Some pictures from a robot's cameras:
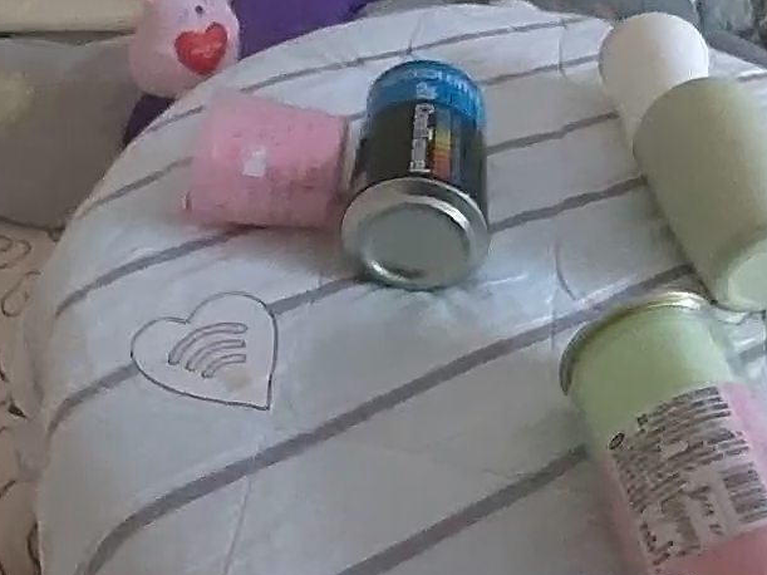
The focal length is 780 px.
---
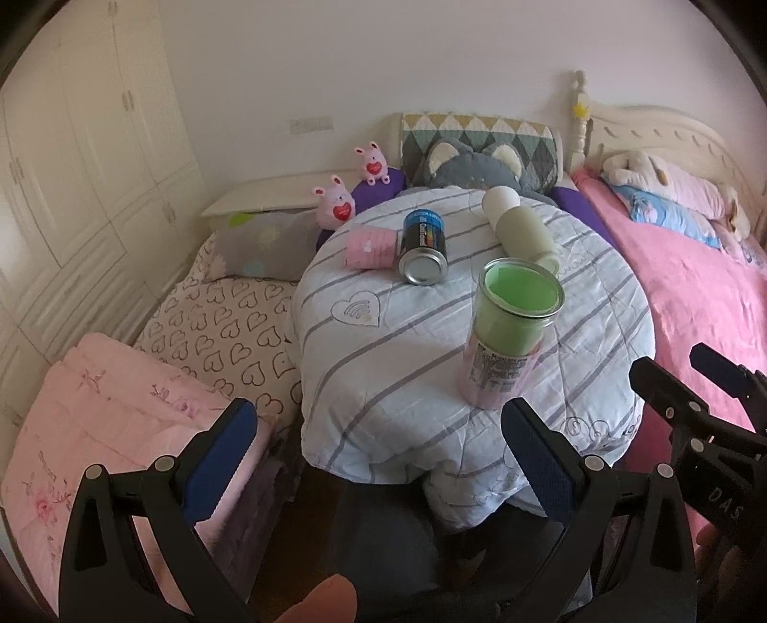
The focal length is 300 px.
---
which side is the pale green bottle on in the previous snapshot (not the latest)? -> right
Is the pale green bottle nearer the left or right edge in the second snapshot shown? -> right
